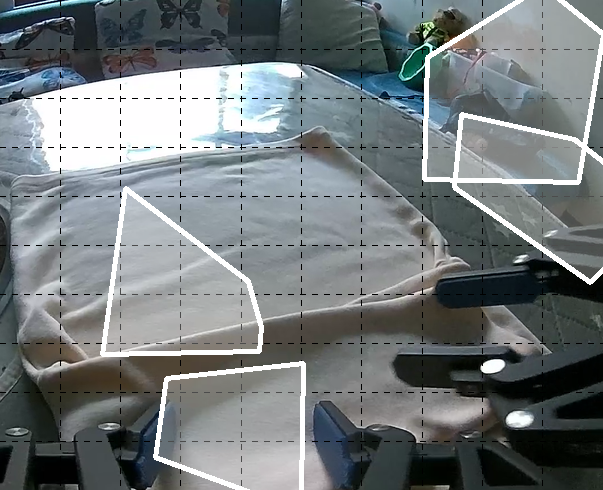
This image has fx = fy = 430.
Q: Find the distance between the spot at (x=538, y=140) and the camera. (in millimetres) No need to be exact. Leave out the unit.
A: 1458
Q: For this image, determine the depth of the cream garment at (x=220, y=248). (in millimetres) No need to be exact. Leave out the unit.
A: 257
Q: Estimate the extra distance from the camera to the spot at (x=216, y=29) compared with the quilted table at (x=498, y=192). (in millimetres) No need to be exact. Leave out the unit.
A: 1365
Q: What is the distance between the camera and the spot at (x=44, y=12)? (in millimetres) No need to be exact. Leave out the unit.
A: 1365
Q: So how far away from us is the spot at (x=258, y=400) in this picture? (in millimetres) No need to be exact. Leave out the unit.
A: 173
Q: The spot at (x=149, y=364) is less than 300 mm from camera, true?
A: yes
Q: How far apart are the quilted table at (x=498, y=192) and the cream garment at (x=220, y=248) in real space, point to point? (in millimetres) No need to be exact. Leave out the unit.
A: 322
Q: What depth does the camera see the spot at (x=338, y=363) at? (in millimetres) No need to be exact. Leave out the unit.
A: 196
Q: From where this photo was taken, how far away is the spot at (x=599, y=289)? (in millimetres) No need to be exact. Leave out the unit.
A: 155
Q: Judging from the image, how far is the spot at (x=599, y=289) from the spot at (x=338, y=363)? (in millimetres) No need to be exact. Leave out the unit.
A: 130
